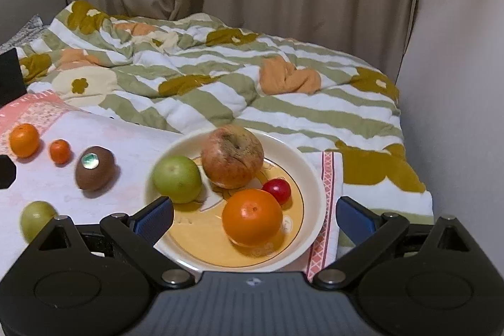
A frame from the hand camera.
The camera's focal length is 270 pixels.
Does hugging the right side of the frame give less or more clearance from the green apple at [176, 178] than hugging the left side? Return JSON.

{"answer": "more"}

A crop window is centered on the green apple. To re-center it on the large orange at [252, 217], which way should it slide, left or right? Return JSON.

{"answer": "right"}

